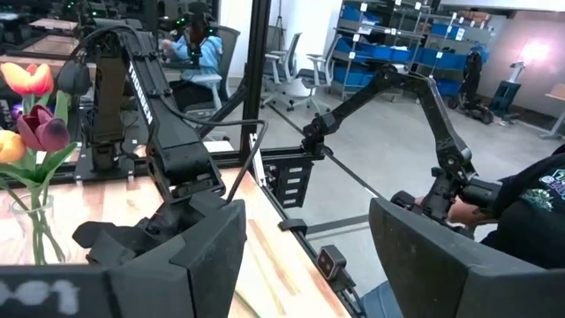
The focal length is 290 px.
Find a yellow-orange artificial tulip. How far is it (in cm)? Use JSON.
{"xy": [14, 146], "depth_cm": 25.7}
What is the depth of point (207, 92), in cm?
221.1
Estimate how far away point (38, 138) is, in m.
0.264
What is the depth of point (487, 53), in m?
5.373
